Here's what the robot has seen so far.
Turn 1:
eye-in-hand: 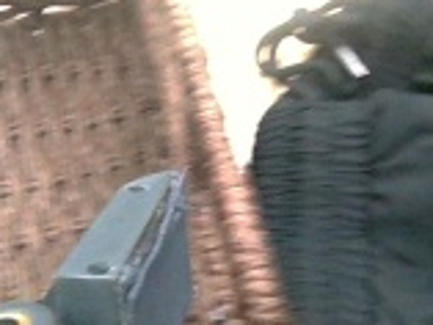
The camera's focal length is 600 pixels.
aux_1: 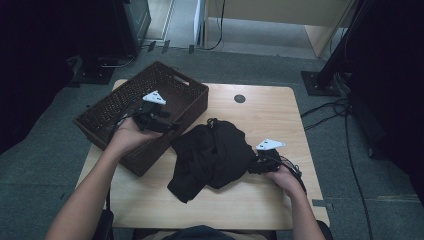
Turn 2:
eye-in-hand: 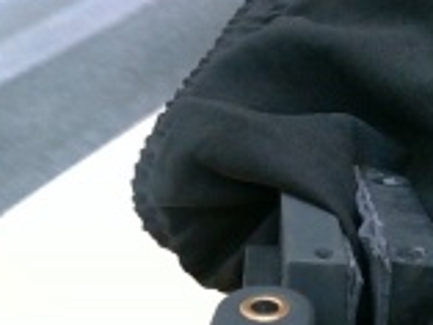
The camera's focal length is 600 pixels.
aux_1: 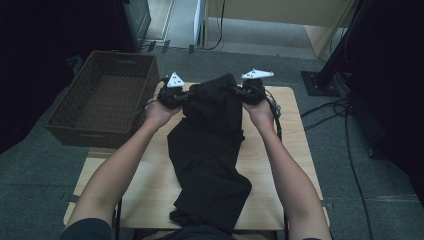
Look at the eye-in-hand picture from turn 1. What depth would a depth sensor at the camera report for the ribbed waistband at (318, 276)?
About 9.9 inches.
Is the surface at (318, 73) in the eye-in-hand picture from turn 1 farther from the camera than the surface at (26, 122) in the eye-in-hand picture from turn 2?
No.
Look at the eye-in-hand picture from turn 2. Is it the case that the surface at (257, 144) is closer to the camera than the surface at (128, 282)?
Yes.
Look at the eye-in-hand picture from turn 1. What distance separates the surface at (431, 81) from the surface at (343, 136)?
About 1.8 inches.
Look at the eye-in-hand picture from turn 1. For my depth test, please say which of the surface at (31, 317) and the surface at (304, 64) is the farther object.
The surface at (304, 64).
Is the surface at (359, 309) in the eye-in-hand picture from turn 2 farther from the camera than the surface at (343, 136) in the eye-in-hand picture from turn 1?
No.
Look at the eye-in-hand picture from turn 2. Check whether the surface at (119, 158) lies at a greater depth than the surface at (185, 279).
Yes.
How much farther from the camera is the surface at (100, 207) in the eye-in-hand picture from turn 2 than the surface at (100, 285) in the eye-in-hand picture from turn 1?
9.3 inches.
